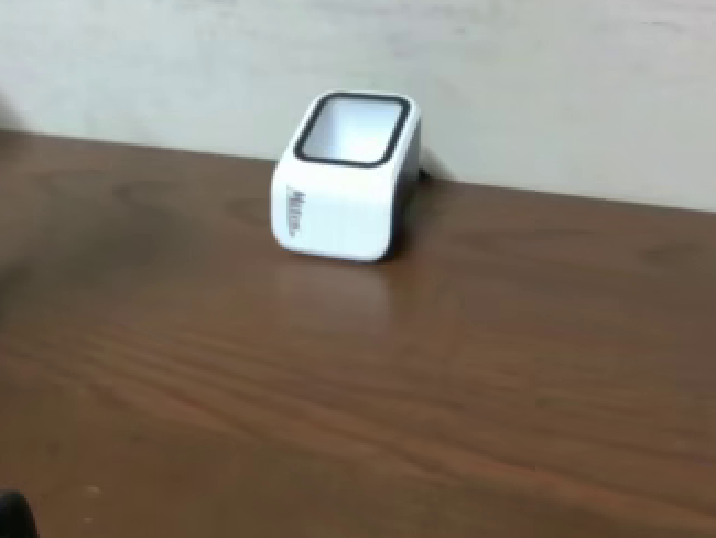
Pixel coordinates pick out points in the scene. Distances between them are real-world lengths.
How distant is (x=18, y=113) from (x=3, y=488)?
545mm

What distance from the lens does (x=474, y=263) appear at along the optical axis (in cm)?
49.9

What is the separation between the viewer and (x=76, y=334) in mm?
434

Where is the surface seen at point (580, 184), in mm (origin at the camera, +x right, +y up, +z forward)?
(184, 70, 585)

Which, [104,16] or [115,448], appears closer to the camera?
[115,448]

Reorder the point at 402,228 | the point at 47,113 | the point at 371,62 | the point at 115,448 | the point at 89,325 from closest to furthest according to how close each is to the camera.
the point at 115,448 → the point at 89,325 → the point at 402,228 → the point at 371,62 → the point at 47,113

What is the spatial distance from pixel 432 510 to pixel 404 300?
17.3 cm

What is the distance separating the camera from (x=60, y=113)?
2.439ft

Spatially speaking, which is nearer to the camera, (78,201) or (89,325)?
(89,325)

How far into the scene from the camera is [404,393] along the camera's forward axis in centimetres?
37.7

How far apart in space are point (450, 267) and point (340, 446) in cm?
18.8

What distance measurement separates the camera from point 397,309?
45.0cm

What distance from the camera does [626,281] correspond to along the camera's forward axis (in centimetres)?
47.1

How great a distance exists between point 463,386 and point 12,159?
1.747ft

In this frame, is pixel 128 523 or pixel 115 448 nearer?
pixel 128 523

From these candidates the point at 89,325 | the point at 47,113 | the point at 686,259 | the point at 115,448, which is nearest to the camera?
the point at 115,448

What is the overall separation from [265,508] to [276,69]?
16.83 inches

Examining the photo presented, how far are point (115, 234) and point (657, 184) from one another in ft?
1.394

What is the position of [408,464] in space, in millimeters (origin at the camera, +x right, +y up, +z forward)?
(24, -91, 331)

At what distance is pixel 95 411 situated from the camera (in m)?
0.372

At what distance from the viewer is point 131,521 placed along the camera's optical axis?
308 mm

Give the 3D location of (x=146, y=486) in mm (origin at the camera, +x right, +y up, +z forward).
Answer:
(-96, -99, 325)

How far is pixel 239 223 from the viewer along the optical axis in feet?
1.842
